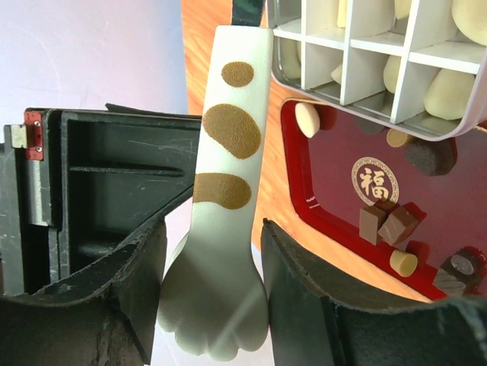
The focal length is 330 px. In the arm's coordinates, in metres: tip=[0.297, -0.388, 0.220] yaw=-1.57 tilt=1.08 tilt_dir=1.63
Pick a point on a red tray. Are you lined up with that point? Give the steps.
Red tray: pixel (464, 200)
Where the gripper would land, going straight down: (469, 107)
Offset right in the picture ≈ 0.033 m
Offset up in the picture ≈ -0.074 m
Picture right, in the arm's axes = (cos(yaw), sin(yaw)) = (cos(-1.57), sin(-1.57)) = (0.001, -1.000)
Picture up, in the arm's axes = (-sin(yaw), cos(yaw)) = (1.000, 0.001)
Move = offset right · picture right + offset up · picture up = 0.033 · (0.001, -1.000) + (-0.074) · (1.000, 0.001) = (-0.074, -0.033) m
Goal = tip + move = (0.297, -0.388) + (-0.074, -0.033) = (0.223, -0.421) m
Distance to move = √((-0.074)² + (-0.033)²) = 0.081 m
Lined up (within 0.02 m)? 0.081 ≥ 0.02, so no
